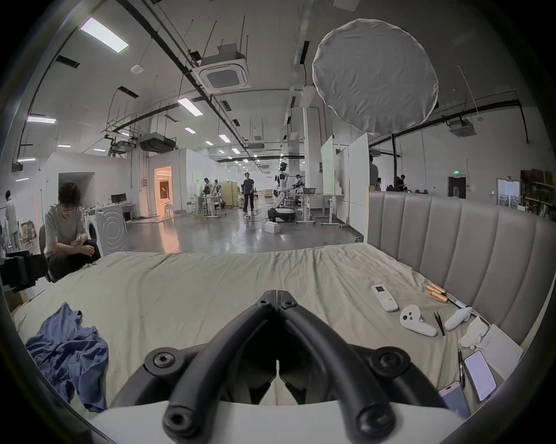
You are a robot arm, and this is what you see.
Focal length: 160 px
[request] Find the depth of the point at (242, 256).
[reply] Estimated at 90.2 centimetres.
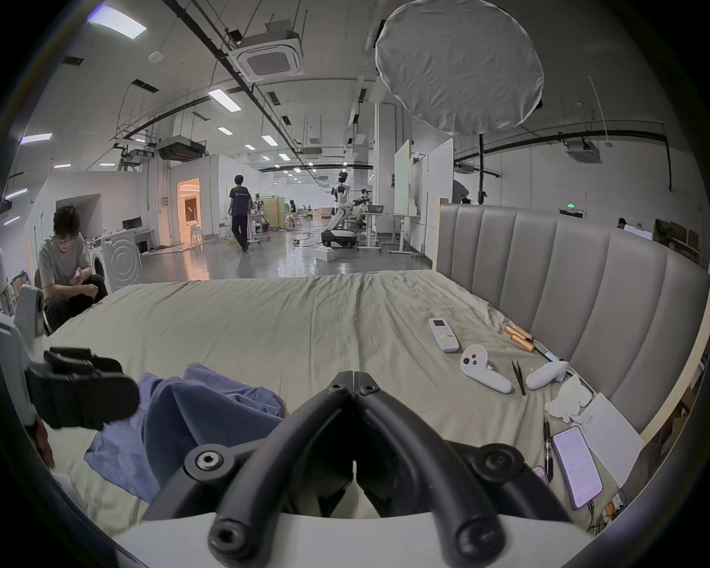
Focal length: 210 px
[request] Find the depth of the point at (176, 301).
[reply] Estimated at 64.9 centimetres.
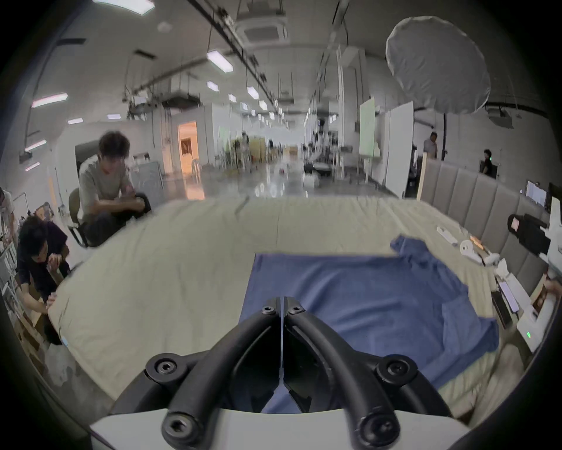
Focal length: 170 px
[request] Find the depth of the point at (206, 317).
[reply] Estimated at 29.1 centimetres.
